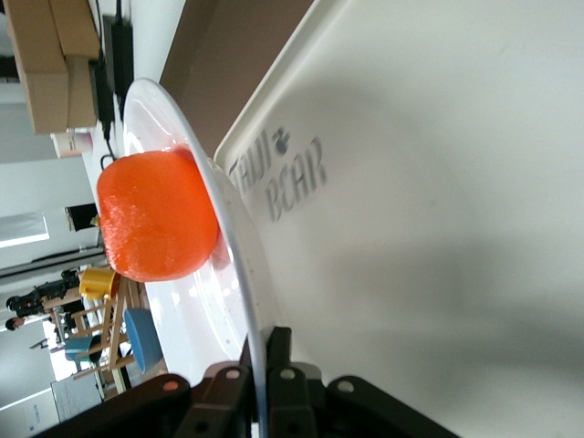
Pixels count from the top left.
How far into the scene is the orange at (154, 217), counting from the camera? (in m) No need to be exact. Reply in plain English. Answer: Relative to the camera, the orange at (154, 217) sits at a depth of 0.17m.
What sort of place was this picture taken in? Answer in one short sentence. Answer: It was taken indoors, in a room with white walls, with chairs and a person in the background.
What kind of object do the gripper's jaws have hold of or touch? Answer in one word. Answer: Plate
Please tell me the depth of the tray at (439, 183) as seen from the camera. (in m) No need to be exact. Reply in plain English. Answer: The picture puts the tray at (439, 183) at a depth of 0.17m.
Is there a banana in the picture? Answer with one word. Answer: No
